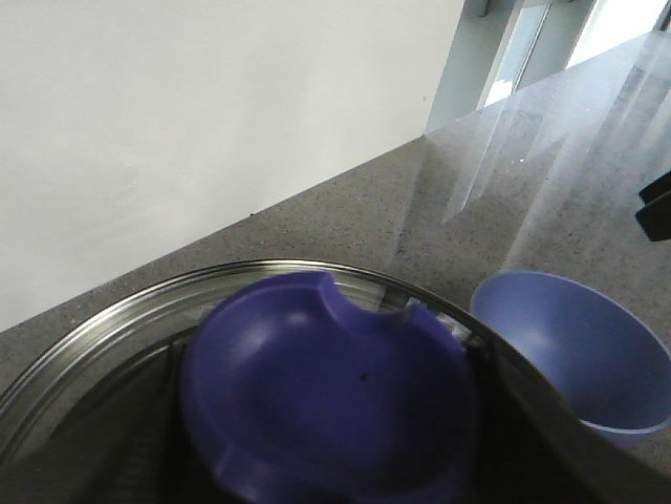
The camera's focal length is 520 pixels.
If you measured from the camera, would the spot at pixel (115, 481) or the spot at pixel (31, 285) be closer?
the spot at pixel (115, 481)
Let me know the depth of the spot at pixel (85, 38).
0.302 meters
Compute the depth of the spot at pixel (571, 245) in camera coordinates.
0.603 meters
